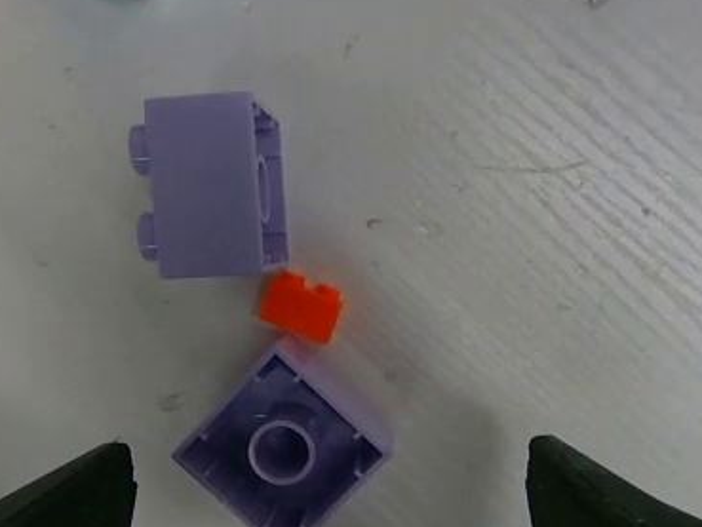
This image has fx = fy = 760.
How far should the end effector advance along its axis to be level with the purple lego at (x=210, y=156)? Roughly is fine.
approx. 0.03 m
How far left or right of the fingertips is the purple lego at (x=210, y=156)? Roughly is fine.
left by 0.02 m
